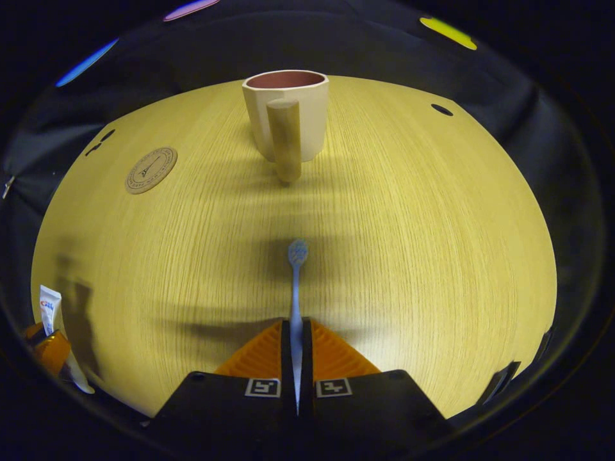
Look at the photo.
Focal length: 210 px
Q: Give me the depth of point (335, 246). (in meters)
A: About 0.172 meters.
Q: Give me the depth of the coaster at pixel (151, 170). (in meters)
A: About 0.210 meters.
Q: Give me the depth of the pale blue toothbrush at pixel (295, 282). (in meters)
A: About 0.156 meters.
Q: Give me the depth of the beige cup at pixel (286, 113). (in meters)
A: About 0.110 meters.
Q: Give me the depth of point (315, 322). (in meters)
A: About 0.132 meters.
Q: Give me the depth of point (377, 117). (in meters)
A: About 0.265 meters.
